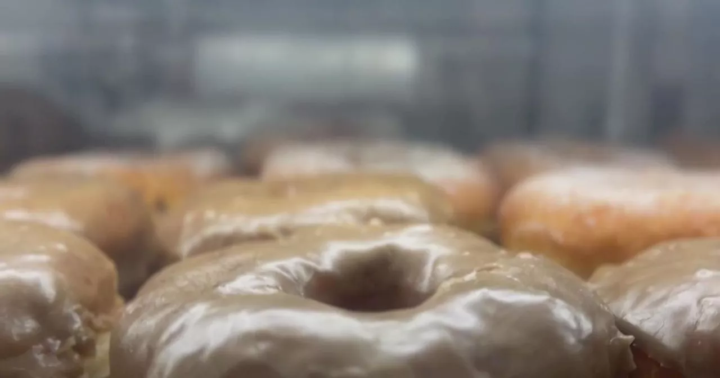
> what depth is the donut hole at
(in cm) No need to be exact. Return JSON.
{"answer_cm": 20}
